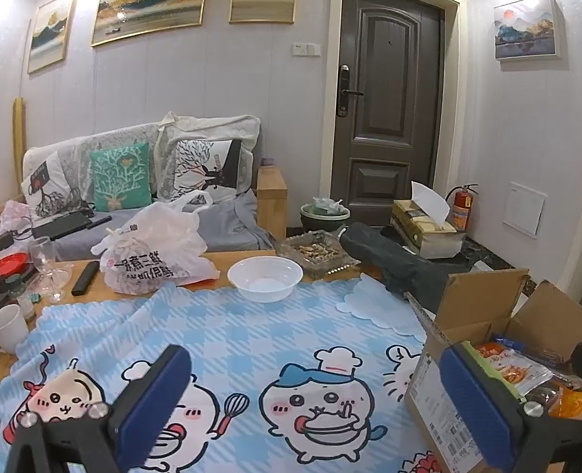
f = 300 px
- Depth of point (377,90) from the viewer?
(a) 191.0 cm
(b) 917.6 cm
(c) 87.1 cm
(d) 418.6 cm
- (a) 191.0 cm
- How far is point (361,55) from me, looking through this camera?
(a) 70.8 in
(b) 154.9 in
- (a) 70.8 in
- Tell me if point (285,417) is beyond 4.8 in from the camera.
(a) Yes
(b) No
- (a) Yes
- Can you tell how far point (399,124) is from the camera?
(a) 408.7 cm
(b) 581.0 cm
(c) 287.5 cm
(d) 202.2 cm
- (d) 202.2 cm
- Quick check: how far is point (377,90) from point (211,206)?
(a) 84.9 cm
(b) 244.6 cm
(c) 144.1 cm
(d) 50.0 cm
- (c) 144.1 cm
